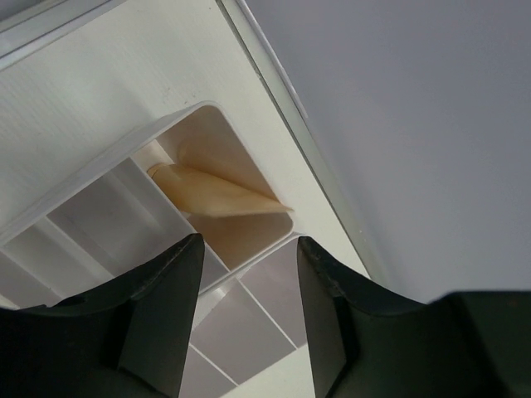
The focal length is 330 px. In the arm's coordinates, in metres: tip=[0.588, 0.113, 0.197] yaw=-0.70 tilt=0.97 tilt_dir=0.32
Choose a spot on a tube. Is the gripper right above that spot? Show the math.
Tube: pixel (216, 193)
Spot straight below the gripper: (144, 208)
Offset right in the picture ≈ 0.011 m
Offset up in the picture ≈ 0.018 m
Picture right, in the arm's axes = (cos(yaw), sin(yaw)) = (cos(-0.70), sin(-0.70)) = (0.765, -0.644)
Picture up, in the arm's axes = (-sin(yaw), cos(yaw)) = (0.644, 0.765)
Move = offset right · picture right + offset up · picture up = 0.011 · (0.765, -0.644) + 0.018 · (0.644, 0.765) = (0.020, 0.007) m
Goal = tip + move = (0.588, 0.113) + (0.020, 0.007) = (0.608, 0.120) m
Length of the move = √(0.020² + 0.007²) = 0.021 m
Lined up (within 0.02 m)? 0.021 ≥ 0.02, so no
